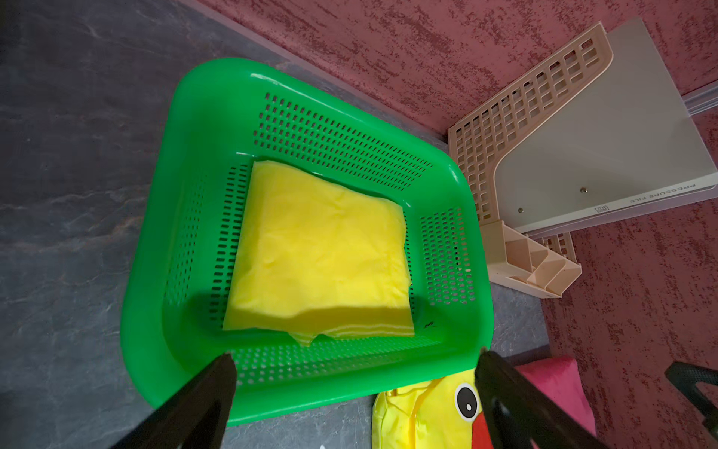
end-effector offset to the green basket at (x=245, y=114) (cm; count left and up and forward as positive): +11.4, +6.4, +21.6
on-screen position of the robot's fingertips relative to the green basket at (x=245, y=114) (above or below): below
